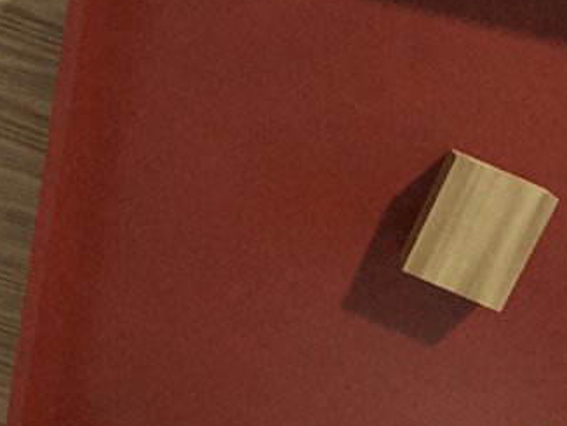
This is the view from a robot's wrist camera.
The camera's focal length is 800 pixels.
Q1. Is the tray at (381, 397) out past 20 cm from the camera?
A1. Yes.

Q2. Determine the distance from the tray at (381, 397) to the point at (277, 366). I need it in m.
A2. 0.042

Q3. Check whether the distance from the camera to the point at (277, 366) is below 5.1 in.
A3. No.

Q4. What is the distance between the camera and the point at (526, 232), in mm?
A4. 264

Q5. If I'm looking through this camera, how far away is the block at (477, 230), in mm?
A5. 266

